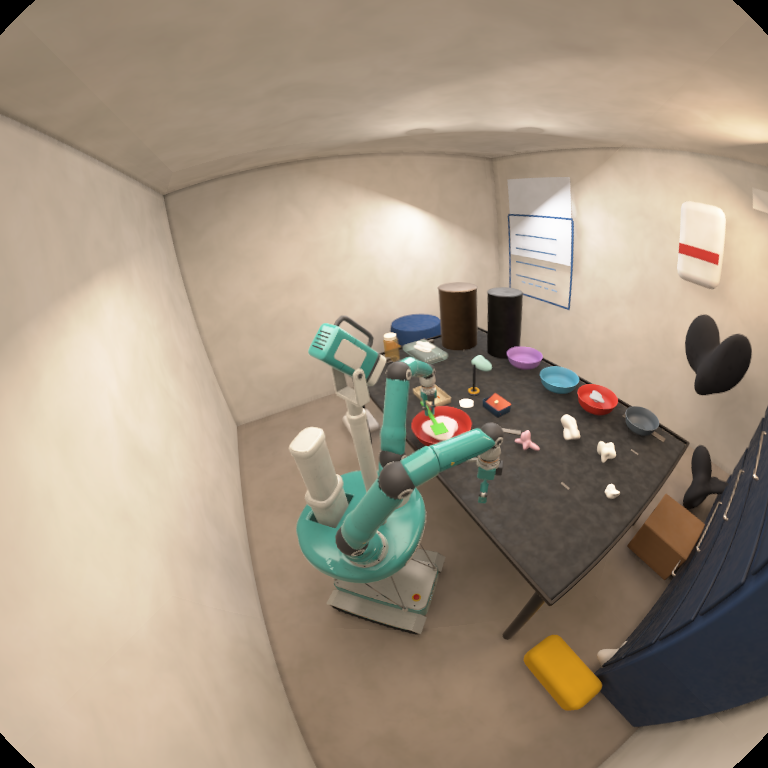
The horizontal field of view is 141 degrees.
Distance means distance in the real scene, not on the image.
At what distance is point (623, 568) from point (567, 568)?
1.104m

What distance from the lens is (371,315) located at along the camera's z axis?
337.9cm

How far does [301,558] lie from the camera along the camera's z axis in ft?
5.969

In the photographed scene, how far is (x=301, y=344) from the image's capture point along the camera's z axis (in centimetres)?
318.4

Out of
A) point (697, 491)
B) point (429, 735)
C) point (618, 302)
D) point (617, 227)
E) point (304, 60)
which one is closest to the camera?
point (304, 60)

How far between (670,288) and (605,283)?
72.4cm

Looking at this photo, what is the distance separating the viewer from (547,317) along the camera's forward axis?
3.351m

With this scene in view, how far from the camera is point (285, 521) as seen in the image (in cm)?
210.1

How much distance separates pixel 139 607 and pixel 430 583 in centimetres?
134.3

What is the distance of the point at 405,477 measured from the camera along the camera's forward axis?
2.329 feet

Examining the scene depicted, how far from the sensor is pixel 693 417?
73.02 inches

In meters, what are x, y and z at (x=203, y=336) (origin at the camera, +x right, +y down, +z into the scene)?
(-1.770, -0.466, 2.694)

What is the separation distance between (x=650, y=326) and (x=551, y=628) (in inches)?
102.70

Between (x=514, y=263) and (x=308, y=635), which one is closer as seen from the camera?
(x=308, y=635)

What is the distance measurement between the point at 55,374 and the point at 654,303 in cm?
374.5

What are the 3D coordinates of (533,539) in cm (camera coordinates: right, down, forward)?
(56.3, 58.6, 98.5)

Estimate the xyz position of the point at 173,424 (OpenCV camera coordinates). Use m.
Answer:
(-1.148, 0.221, 1.430)

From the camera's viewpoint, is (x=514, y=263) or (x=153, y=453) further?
(x=514, y=263)

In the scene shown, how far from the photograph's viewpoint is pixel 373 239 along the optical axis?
3006 millimetres

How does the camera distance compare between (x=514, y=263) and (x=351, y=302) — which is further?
(x=514, y=263)

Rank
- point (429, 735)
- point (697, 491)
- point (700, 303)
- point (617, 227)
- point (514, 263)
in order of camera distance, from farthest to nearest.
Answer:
1. point (514, 263)
2. point (617, 227)
3. point (700, 303)
4. point (697, 491)
5. point (429, 735)

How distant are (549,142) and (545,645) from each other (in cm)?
370.8

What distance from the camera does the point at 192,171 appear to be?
165.7 centimetres
